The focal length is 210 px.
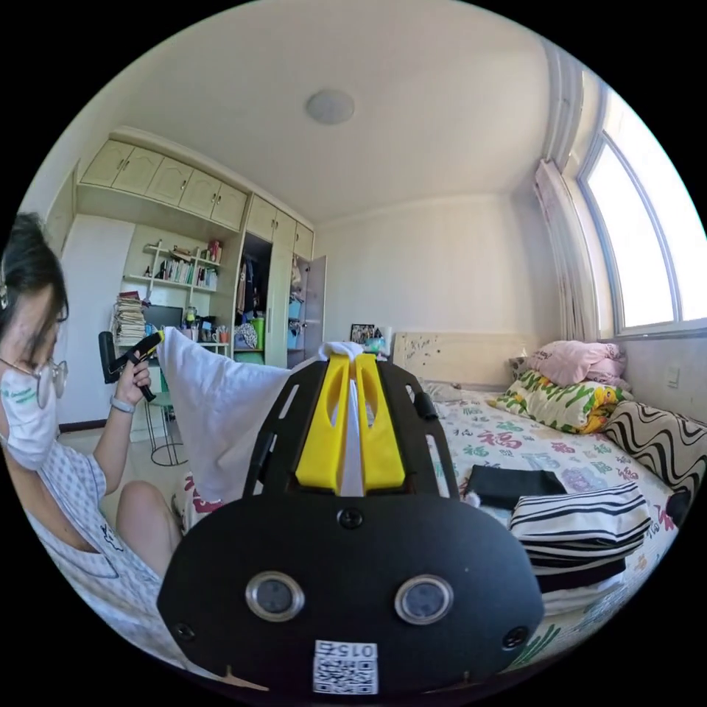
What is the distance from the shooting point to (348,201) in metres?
2.727

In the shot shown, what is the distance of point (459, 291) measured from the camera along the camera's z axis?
237.4 cm

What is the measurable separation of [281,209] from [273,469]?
144.51 inches

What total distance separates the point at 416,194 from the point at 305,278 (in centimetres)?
228.4

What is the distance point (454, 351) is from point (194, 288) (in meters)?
3.449

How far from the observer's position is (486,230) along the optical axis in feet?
6.961

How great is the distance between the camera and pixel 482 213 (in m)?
2.116

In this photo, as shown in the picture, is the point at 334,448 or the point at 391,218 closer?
the point at 334,448

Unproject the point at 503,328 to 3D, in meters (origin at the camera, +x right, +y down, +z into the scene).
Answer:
(1.845, -0.356, 2.122)

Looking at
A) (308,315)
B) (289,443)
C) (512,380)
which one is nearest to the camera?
(289,443)

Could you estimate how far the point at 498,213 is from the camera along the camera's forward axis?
200.9cm

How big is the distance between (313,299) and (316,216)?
1.505 meters

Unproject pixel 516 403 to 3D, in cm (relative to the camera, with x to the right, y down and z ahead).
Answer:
(127.6, 35.5, 128.6)

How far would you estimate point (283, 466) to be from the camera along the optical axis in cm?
6.0

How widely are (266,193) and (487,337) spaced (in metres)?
3.646

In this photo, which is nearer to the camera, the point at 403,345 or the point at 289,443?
the point at 289,443

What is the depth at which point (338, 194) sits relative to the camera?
8.365 ft

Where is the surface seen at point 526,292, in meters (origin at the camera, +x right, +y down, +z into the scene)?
(2.149, -0.795, 1.948)

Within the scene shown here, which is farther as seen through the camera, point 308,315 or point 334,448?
point 308,315

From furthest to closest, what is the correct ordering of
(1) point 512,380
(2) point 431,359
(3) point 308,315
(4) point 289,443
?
(3) point 308,315 → (2) point 431,359 → (1) point 512,380 → (4) point 289,443

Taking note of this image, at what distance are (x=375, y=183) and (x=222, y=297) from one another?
2.632m

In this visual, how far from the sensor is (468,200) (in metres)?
2.185

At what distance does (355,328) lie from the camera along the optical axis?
3.071m
